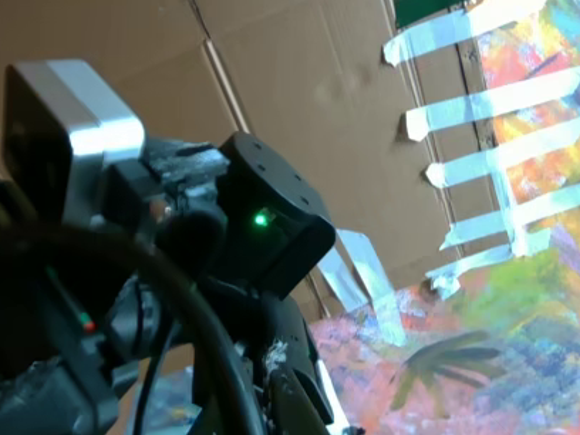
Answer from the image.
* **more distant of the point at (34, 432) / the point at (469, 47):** point at (469, 47)
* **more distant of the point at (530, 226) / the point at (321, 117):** point at (530, 226)
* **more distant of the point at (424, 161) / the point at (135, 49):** point at (424, 161)
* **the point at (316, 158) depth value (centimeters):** 86
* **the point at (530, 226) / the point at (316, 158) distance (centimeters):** 48
